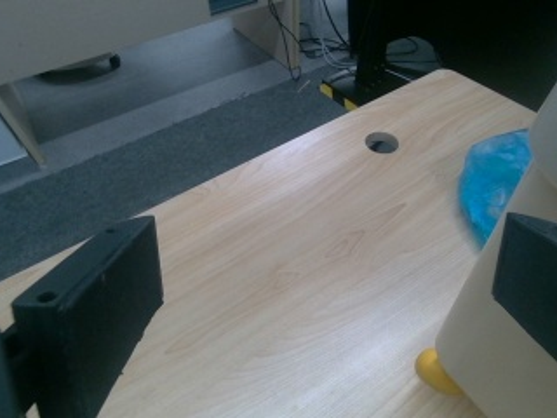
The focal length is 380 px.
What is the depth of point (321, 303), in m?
0.395
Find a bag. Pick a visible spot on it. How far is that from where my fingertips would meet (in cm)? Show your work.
Where the fingertips would meet: pixel (318, 233), depth ~ 11.4 cm
Bag: pixel (495, 178), depth ~ 44.0 cm
Forward = object depth - fingertip depth = 44.0 - 11.4 = 32.6 cm
Right of the fingertips ~ 23.4 cm
Down from the fingertips ~ -4.3 cm
Straight-line distance = sqrt(forward**2 + right**2 + down**2) = sqrt(32.6**2 + 23.4**2 + (-4.3)**2) = 40.4 cm
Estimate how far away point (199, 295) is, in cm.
40.2
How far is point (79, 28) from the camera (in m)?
1.195
